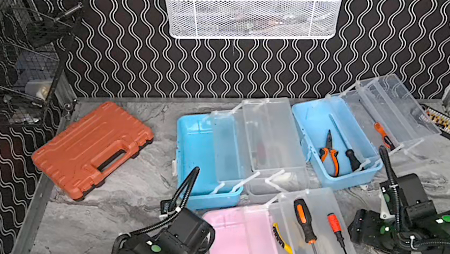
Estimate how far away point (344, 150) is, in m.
1.10
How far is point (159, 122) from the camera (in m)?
1.18
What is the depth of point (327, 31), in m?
0.93
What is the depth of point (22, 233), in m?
1.01
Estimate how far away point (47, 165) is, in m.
1.01
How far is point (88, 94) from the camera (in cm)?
125.8
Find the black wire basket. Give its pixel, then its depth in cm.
(16, 63), 91.9 cm
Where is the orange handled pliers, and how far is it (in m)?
(330, 149), 1.095 m
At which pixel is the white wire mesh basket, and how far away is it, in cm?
(196, 3), 86.9 cm
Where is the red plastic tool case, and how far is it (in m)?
(80, 158), 1.028 m
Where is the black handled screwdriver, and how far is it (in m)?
(354, 163), 1.041 m
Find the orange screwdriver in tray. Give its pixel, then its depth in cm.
(380, 129), 103.5 cm
